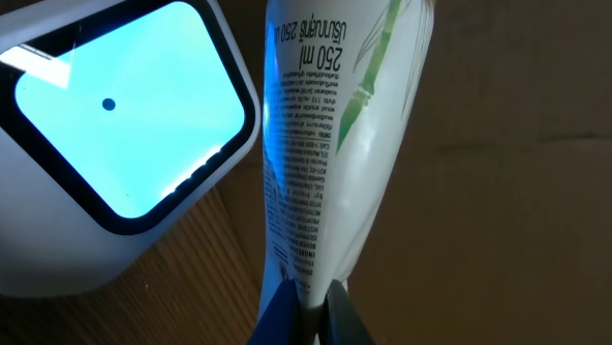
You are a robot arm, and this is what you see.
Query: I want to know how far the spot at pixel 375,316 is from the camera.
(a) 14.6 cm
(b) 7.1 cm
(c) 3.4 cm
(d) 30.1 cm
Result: d
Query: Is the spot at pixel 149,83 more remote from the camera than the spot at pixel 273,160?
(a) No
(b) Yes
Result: b
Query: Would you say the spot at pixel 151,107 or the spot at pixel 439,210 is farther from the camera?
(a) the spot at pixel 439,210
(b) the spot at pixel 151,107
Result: a
